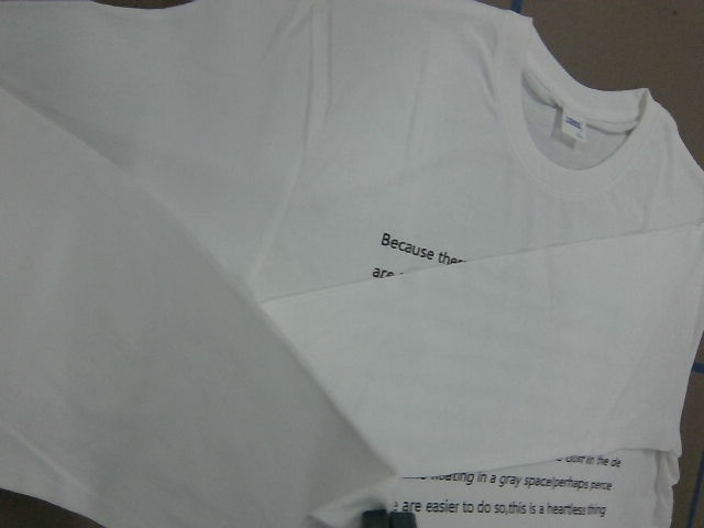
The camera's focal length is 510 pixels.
Find the distance between pixel [644, 242] and the camera. In millimeters, please. A rough figure will do.
480 mm
Depth reading at pixel [561, 326]? In millimeters, please. A rough figure will do.
436 mm
Checking: how far is pixel [420, 425] from pixel [579, 255]? In millimeters, please. A rough figure will do.
203 mm
Please tell me the depth of pixel [662, 142] as seen from the camera. In millimeters, please. A rough figure will do.
484 mm
Find the real distance, not the image one, between pixel [644, 242] and pixel [561, 326]. In millimeters, please. A rough figure will do.
128 mm
How far apart, point to point, are pixel [509, 288] and pixel [307, 252]? In millimeters, please. A rough figure will do.
176 mm
Estimate the camera's range to pixel [307, 252]. In millimeters, please. A rough figure will do.
328 mm
